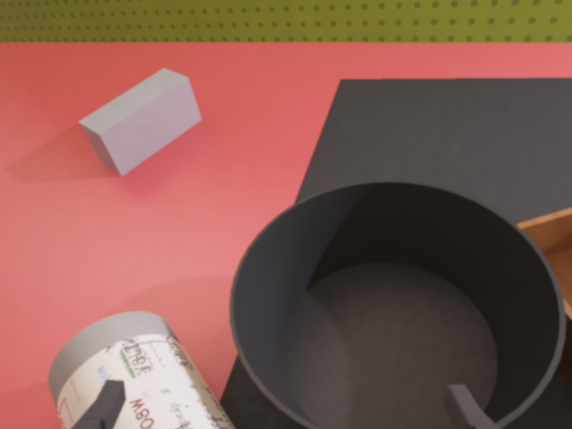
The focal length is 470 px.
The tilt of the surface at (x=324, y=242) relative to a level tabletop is 75°.
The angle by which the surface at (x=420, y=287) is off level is 0°.
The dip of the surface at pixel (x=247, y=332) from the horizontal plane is 76°.
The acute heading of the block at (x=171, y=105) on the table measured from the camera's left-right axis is 48°.
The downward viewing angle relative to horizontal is 45°.
